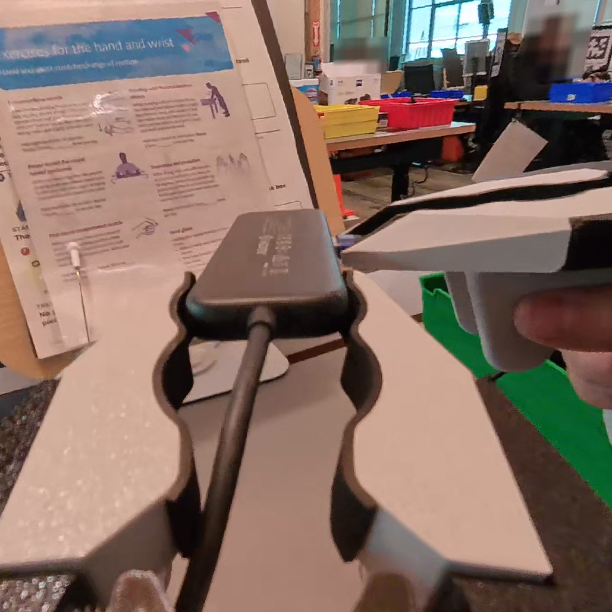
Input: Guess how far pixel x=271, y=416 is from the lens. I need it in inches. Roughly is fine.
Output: Around 18 in.
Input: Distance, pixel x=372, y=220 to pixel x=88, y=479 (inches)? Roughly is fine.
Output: It's about 5 in.
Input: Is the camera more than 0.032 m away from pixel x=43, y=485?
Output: yes
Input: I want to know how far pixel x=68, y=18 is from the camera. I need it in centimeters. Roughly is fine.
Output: Roughly 41 cm from the viewpoint.
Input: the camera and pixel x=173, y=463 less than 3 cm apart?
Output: no
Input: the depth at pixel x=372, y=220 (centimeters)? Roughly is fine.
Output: Roughly 18 cm.
